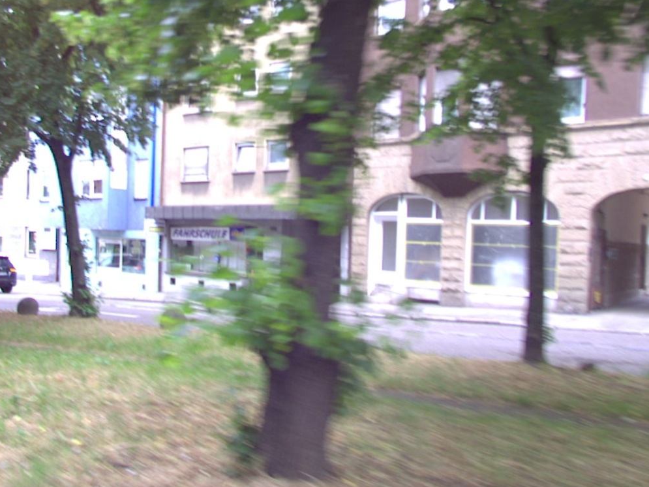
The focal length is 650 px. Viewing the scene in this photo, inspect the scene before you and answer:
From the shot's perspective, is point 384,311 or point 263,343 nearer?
point 263,343

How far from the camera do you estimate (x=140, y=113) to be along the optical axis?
10439 millimetres

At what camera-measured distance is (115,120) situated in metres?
12.1

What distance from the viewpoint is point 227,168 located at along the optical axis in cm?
2400

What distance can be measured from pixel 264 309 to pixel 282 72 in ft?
53.4

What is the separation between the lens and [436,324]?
1502 centimetres

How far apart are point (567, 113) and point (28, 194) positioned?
3451cm

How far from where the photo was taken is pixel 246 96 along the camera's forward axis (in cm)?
309

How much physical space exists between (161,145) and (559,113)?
22011mm

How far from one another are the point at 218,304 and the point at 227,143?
21.1 feet

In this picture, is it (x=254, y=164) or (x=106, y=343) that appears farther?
(x=254, y=164)

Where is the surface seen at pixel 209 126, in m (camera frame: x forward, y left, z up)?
(24.58, 4.42, 4.36)

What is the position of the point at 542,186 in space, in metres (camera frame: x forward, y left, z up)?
(17.77, -5.55, 1.43)

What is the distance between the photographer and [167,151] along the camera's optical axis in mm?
25847

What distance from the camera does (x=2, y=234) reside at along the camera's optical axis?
35975mm

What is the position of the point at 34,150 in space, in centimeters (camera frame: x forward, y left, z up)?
(999, 466, 147)

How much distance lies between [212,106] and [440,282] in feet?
49.7

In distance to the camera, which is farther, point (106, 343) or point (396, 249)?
point (396, 249)

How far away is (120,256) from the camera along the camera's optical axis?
1097 inches

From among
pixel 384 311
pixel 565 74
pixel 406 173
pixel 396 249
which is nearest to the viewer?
pixel 565 74

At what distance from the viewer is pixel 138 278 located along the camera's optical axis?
1057 inches

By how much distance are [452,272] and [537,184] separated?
3227mm

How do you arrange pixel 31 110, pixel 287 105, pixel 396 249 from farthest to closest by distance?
1. pixel 396 249
2. pixel 31 110
3. pixel 287 105
